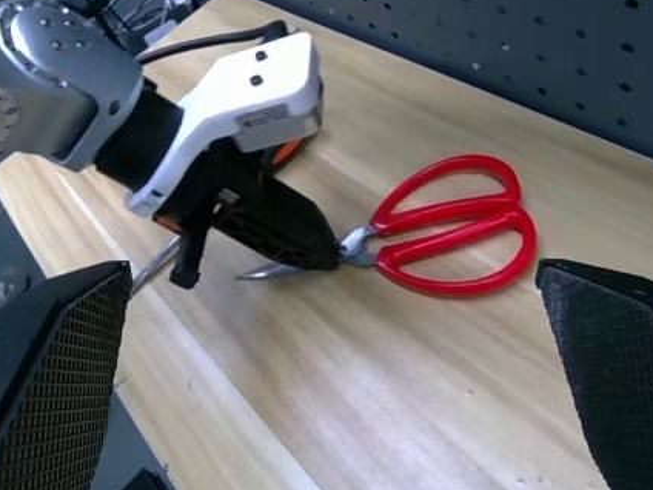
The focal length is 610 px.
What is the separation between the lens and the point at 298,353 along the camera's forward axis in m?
0.326

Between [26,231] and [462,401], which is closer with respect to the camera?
[462,401]

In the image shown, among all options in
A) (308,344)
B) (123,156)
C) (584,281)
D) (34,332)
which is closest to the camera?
(34,332)

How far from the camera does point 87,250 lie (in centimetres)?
42.4

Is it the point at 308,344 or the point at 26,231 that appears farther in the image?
the point at 26,231

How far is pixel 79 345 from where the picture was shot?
0.076 m

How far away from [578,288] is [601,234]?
255 millimetres

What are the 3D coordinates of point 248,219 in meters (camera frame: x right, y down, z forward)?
(-0.039, -0.013, 0.304)

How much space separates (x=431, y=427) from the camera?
11.23 inches

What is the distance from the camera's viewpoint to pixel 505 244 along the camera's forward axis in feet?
1.097

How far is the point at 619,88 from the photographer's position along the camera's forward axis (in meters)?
0.337

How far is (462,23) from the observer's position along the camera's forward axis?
0.391 m

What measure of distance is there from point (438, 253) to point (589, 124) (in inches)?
4.83

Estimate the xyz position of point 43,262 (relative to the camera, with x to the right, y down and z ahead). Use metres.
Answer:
(-0.204, 0.013, 0.424)

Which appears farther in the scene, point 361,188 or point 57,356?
point 361,188

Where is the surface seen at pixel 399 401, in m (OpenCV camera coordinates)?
(0.034, 0.074, 0.296)

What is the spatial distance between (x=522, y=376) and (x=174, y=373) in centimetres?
18.3

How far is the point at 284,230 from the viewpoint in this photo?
315 millimetres

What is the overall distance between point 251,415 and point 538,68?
0.258 meters

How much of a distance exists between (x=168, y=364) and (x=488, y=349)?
0.174m

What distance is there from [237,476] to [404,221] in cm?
16.5

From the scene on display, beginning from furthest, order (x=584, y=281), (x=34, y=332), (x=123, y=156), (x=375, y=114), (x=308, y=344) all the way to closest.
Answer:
(x=375, y=114), (x=308, y=344), (x=123, y=156), (x=584, y=281), (x=34, y=332)

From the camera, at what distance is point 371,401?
0.300 metres
